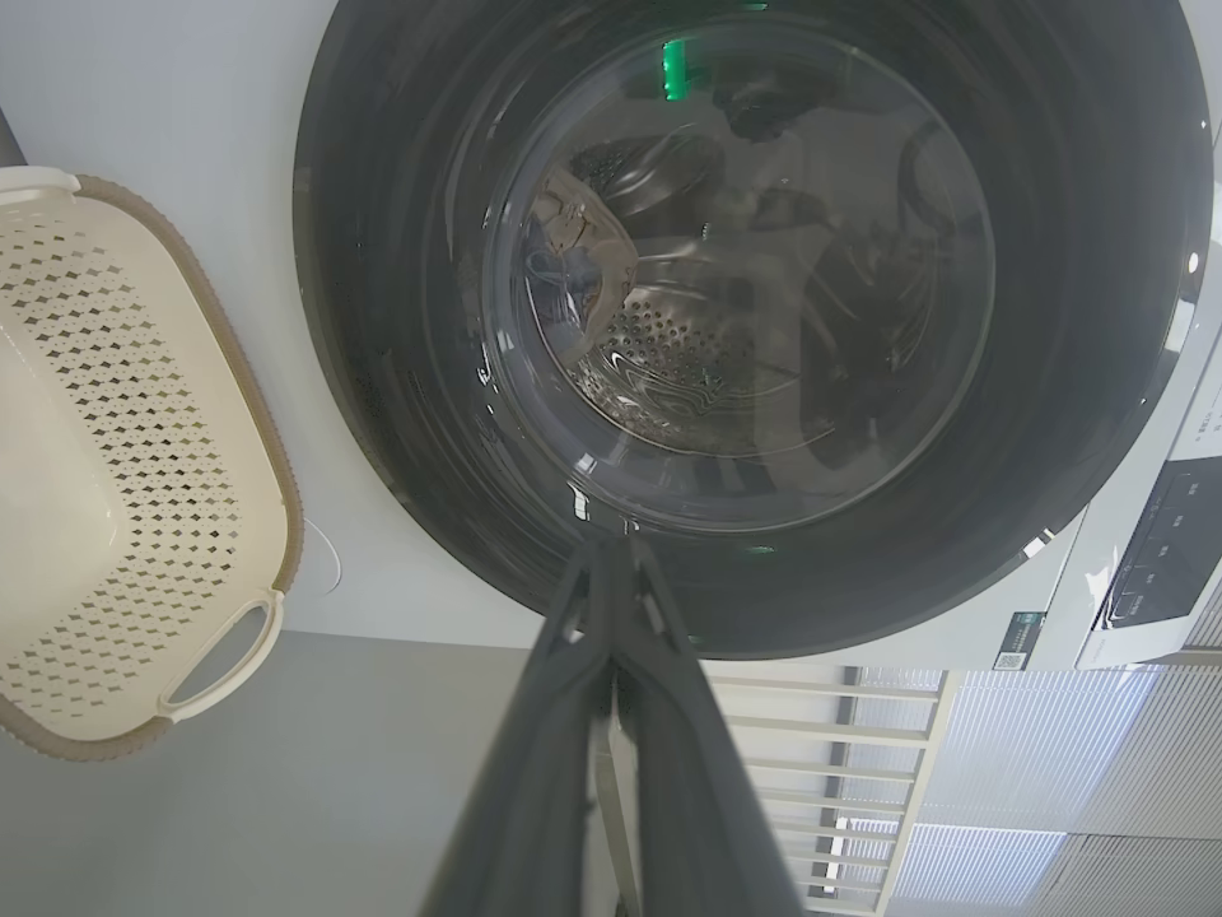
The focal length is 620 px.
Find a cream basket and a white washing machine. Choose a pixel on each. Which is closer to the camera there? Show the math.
Cream basket: at (61, 513), depth ≈ 41.9 cm
White washing machine: at (411, 161), depth ≈ 31.7 cm
Comparison: 31.7 < 41.9
Closer to the camera: white washing machine
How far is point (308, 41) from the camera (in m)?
0.320
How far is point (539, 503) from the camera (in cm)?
42.0
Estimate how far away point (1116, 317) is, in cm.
29.3
